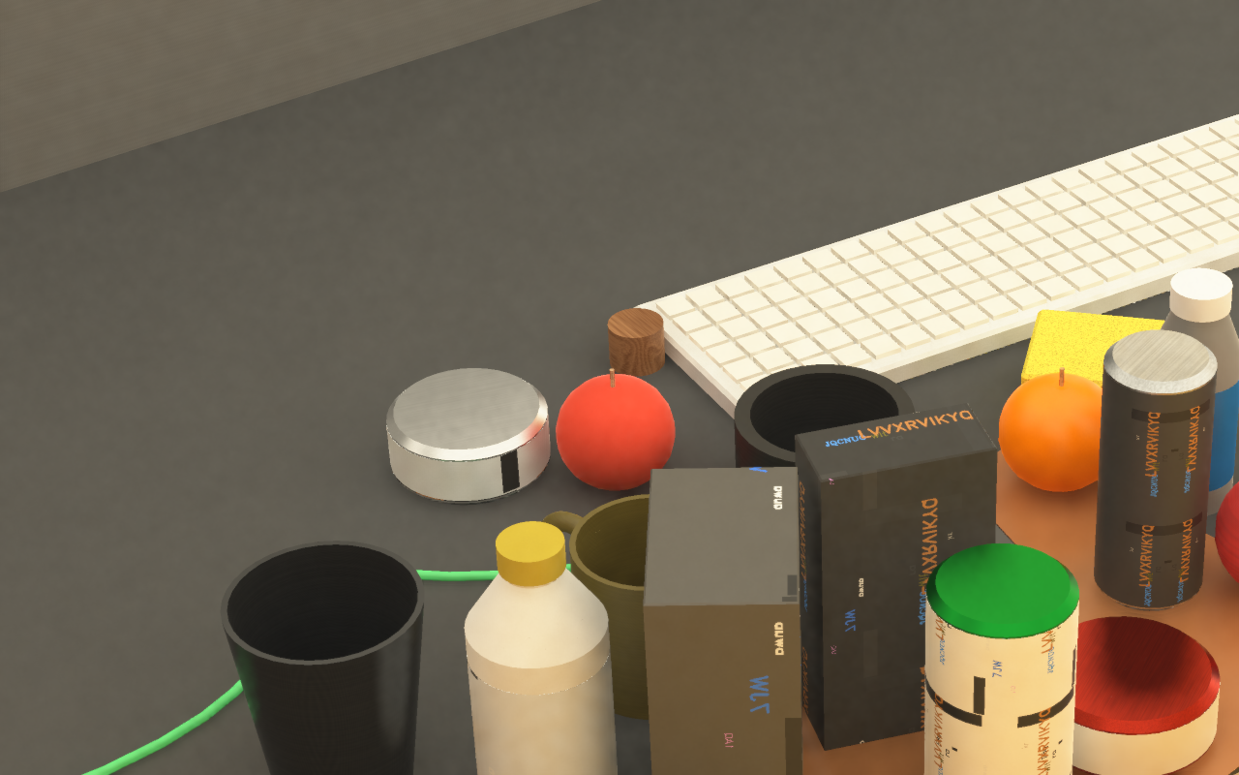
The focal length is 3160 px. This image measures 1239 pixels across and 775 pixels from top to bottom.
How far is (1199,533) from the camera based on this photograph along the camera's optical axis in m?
1.526

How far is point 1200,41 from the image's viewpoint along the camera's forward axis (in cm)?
204.1

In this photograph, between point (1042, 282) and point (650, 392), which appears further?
point (1042, 282)

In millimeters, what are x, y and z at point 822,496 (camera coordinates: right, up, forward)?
(89, -48, 1388)

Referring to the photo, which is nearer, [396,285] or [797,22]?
[396,285]

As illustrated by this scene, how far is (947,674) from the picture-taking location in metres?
1.369

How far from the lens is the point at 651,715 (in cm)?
134.9

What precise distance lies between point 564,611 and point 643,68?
2.432ft

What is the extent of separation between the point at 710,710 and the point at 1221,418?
0.370 meters

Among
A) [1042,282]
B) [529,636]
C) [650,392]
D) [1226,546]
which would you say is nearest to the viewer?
[529,636]

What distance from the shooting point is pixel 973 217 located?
1.834 m

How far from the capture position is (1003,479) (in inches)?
64.69

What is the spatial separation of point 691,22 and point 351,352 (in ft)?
1.434

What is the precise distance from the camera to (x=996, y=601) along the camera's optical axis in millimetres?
1357

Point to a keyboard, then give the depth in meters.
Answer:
(970, 270), 1.785 meters

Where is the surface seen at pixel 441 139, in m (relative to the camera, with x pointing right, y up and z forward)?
(-0.111, 0.155, 1.978)

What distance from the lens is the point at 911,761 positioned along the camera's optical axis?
1459 mm
